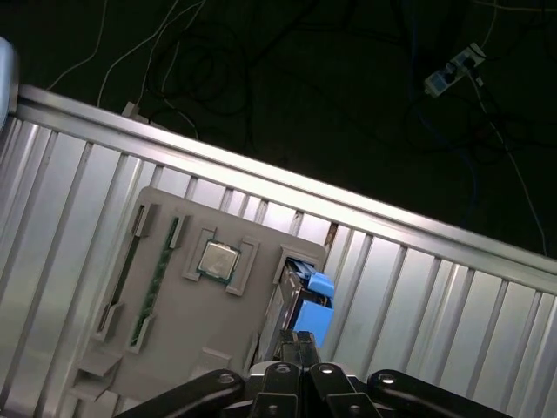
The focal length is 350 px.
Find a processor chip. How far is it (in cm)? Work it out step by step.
Position in the image: (218, 259)
Edges: (212, 277), (224, 244)
Size in the image = sqrt((224 - 212)^2 + (277 - 244)^2) = 35 px
Physical size: about 3.6 cm
Depth = focal length * physical size / size in the image = 350 * 3.6 / 35 = 36.0 cm
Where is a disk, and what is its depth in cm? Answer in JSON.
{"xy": [312, 305], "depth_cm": 21.3}
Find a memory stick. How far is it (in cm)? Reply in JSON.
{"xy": [152, 292], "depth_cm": 34.7}
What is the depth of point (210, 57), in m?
1.218
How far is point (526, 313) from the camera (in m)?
0.376
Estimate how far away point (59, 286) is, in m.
0.367
